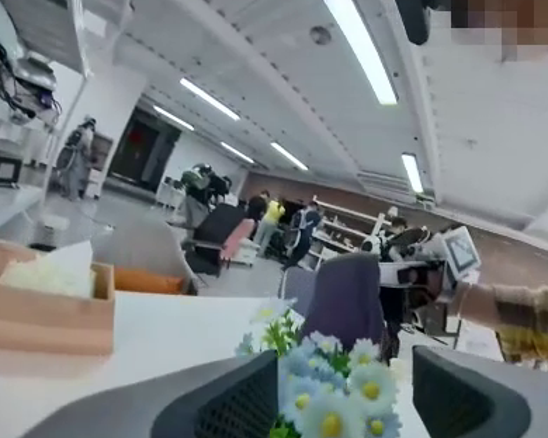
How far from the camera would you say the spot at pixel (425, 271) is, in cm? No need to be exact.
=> 23cm
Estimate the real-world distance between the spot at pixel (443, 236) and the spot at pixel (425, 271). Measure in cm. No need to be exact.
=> 6cm
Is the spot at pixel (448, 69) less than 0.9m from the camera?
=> nope
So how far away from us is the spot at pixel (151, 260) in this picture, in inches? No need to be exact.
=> 39in
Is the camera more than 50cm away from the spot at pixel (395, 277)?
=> nope
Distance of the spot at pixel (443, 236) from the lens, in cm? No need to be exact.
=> 23cm
